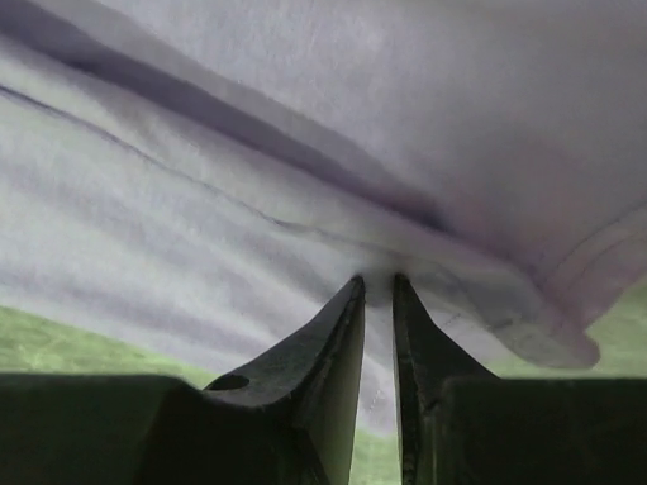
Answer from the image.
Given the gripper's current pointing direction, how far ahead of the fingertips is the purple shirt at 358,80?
5 millimetres

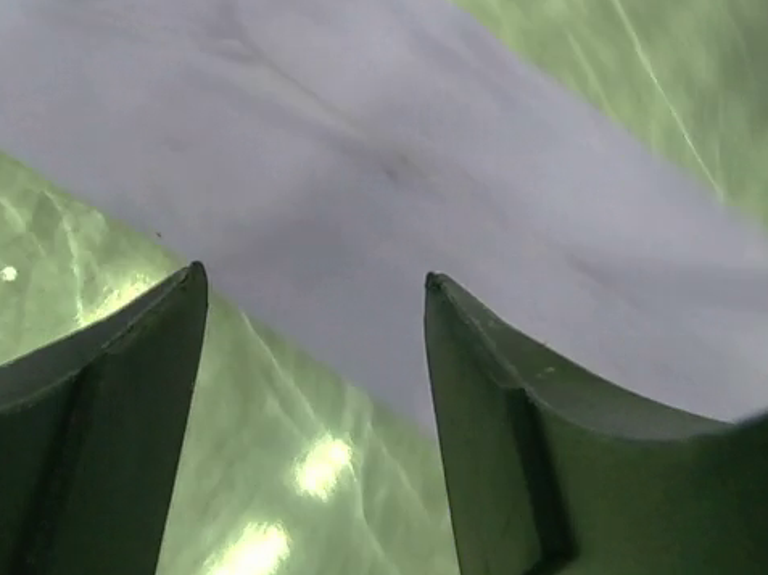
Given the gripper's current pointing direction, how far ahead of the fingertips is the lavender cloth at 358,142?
166 millimetres

